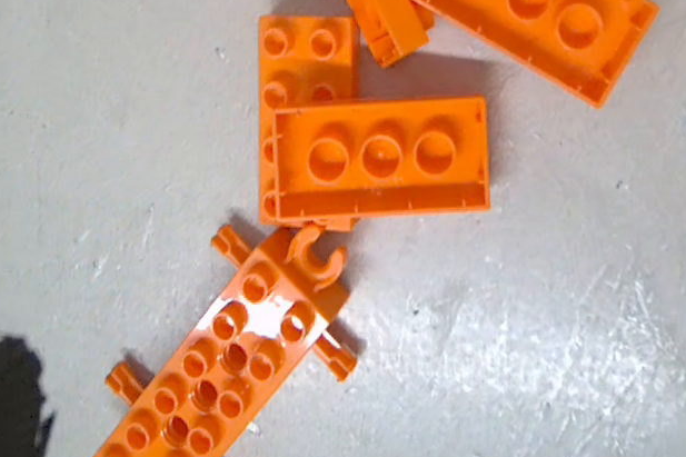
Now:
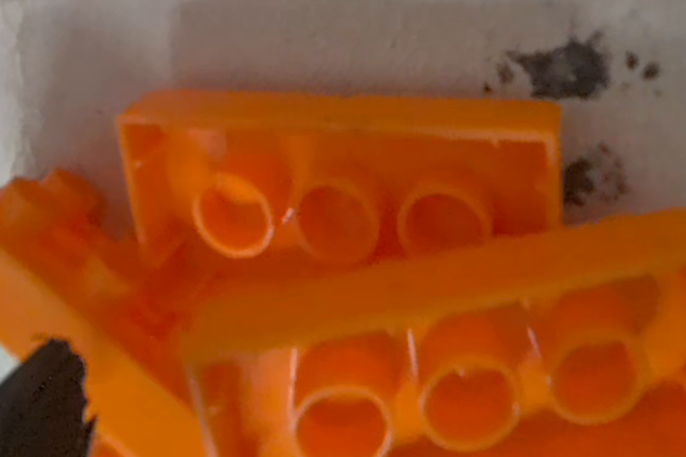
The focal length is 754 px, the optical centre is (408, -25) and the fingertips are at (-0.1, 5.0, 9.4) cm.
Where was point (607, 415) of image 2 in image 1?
[575, 51]
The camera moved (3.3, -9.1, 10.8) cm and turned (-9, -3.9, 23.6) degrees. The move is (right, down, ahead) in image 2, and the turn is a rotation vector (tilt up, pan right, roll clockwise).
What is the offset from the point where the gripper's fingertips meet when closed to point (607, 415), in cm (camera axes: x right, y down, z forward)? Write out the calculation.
In image 1: (575, 51)
Lens distortion: small
Corrected for the turn = (575, 51) rotated by (9, 3.9, -23.6) degrees = (622, -150)
Parallax in y = -150 - 415 = -565 px
Pixels from centre = -150 - (-25) = -125 px
Depth = (focal length · move down - pixels from centre · move ahead) / parallax = (754 · (-9.1) - (-125) · 10.8) / (-565) = (-6861.4 - (-1350)) / (-565) = -5511.4 / (-565) = 9.8 cm
Right of the camera ≈ 2.6 cm
Down from the camera ≈ 5.3 cm
From the fingertips = (right, down, depth) - fingertips = (2.6, 5.3, 9.8) - (-0.1, 5.0, 9.4) = (2.7, 0.3, 0.4) cm
Between the fingers? maybe
